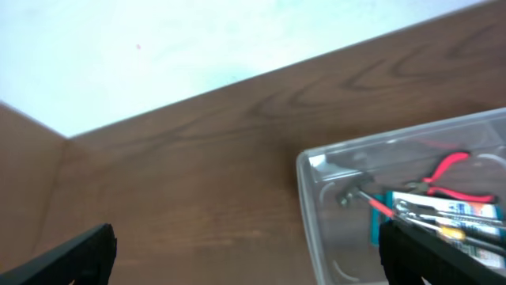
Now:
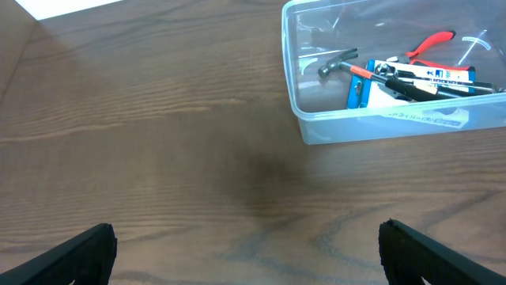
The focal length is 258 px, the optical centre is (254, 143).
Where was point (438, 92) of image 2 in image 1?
[466, 237]
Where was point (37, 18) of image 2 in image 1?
[67, 136]
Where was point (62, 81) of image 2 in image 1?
[93, 207]
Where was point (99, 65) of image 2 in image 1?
[125, 188]
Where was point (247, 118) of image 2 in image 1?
[272, 253]
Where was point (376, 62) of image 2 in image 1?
[394, 194]
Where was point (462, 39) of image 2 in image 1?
[479, 156]
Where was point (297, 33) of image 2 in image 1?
[312, 168]
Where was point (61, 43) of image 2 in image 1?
[89, 164]
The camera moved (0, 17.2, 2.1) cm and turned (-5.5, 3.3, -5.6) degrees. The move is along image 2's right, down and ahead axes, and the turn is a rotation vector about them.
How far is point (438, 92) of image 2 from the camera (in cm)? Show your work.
Match in image 1: (466, 237)
Lens distortion: small
Corrected for the turn = (466, 237) rotated by (5.5, -3.3, 5.6) degrees = (428, 224)
Parallax in y = 224 - 92 = 132 px
Pixels from centre = 224 - 143 = 81 px
Depth = (focal length * move down - pixels from centre * move ahead) / parallax = (258 * 17.2 - 81 * 2.1) / 132 = (4437.6 - 170.1) / 132 = 4267.5 / 132 = 32.3 cm
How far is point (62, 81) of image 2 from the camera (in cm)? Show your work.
Match in image 1: (93, 207)
Lens distortion: small
Corrected for the turn = (93, 207) rotated by (5.5, -3.3, 5.6) degrees = (70, 166)
Parallax in y = 166 - 81 = 85 px
Pixels from centre = 166 - 143 = 23 px
Depth = (focal length * move down - pixels from centre * move ahead) / parallax = (258 * 17.2 - 23 * 2.1) / 85 = (4437.6 - 48.3) / 85 = 4389.3 / 85 = 51.6 cm
